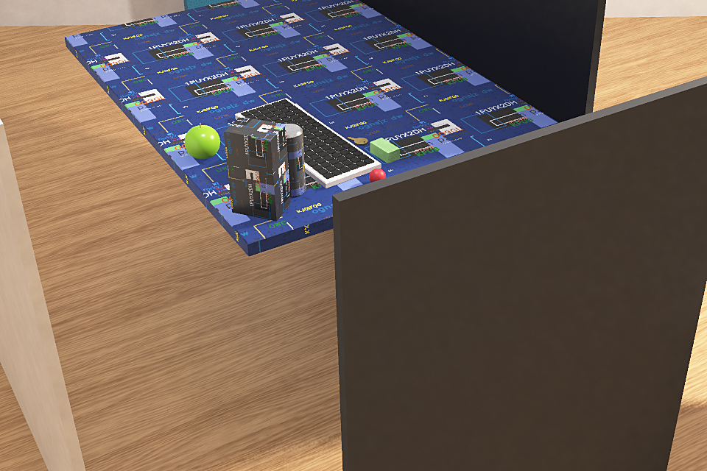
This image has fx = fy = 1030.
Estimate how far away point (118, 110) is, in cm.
386.3
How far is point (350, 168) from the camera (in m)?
1.993
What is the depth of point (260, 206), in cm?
186.7
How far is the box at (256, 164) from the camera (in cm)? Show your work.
Physical size ≈ 18.1 cm
Edges: (254, 119), (260, 217)
Apparent size = sqrt((260 - 254)^2 + (217 - 119)^2) = 98 px
Distance from the camera = focal length * physical size / apparent size = 1030 * 18.1 / 98 = 190.2 cm
